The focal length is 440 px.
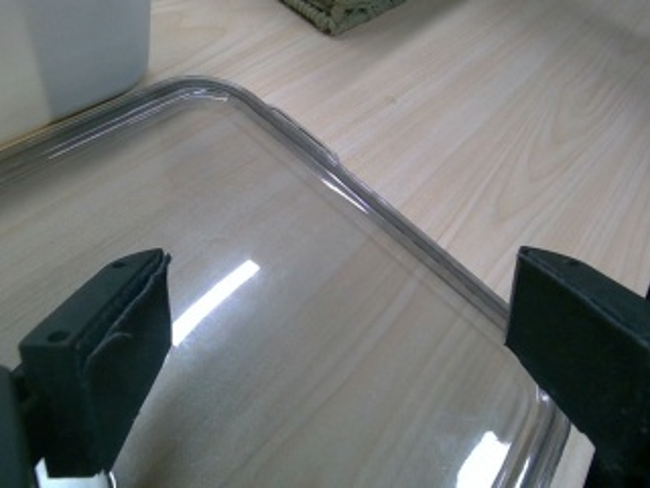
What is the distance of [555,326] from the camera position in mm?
82

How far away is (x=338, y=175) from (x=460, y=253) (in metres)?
0.061

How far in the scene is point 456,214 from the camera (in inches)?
7.89

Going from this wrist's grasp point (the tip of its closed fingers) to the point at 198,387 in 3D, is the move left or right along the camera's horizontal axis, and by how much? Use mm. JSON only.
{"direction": "left", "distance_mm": 40}

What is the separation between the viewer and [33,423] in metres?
0.060

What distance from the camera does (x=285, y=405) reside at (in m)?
0.133

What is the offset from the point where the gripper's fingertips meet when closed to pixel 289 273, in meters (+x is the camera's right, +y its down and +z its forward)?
(-0.015, 0.003, 0.044)

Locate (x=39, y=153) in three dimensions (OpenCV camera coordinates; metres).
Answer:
(-0.103, -0.033, 0.152)

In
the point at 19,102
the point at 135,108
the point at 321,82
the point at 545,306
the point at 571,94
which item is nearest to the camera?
the point at 545,306

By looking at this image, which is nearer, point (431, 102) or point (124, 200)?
point (124, 200)

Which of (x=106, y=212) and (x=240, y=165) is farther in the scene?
(x=240, y=165)

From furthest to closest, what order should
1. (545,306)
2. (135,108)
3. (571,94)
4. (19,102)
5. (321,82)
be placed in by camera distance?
(571,94) > (321,82) > (135,108) > (19,102) > (545,306)

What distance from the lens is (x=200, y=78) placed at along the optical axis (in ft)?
0.640

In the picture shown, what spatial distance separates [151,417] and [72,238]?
0.211 feet

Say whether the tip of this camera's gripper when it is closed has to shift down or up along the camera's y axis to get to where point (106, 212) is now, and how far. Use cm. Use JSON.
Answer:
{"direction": "up", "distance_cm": 1.8}

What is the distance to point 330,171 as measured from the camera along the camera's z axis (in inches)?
7.47

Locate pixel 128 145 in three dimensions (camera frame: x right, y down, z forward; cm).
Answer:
(-7.6, -3.8, 16.6)

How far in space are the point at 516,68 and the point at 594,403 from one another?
0.867 feet

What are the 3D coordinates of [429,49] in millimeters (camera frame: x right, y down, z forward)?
(62, -117, 268)

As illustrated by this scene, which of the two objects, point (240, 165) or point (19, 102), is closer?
point (19, 102)

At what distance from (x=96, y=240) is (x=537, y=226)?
0.619ft

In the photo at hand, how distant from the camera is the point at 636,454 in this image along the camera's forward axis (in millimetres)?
66

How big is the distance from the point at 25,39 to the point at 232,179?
7.9 cm

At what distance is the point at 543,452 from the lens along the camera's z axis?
145mm

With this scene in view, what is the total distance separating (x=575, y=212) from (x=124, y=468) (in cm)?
22.3

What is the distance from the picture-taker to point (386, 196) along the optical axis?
19.4 cm

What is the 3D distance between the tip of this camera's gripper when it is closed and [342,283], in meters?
0.049
